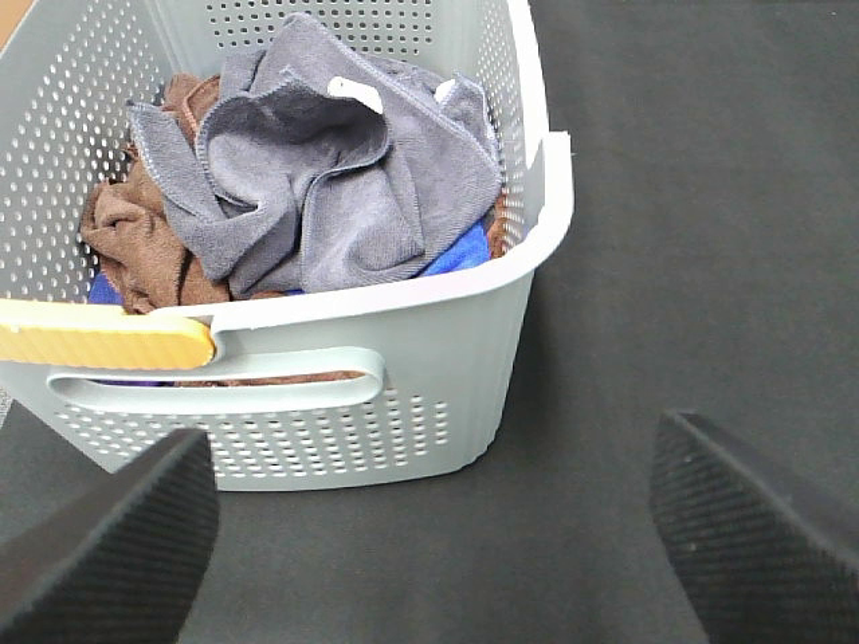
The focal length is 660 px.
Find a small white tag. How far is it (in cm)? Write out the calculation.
Location: (341, 87)
Opposite edges: (331, 83), (382, 103)
Span in the image = sqrt((382 - 331)**2 + (103 - 83)**2) = 55 px
Actual span ~ 3.0 cm
Depth = focal length * actual span / span in the image = 660 * 3.0 / 55 = 36.0 cm
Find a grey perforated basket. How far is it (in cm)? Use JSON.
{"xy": [431, 341], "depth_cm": 23.6}
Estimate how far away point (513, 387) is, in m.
0.401
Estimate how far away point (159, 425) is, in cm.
28.3
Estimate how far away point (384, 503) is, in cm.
36.1
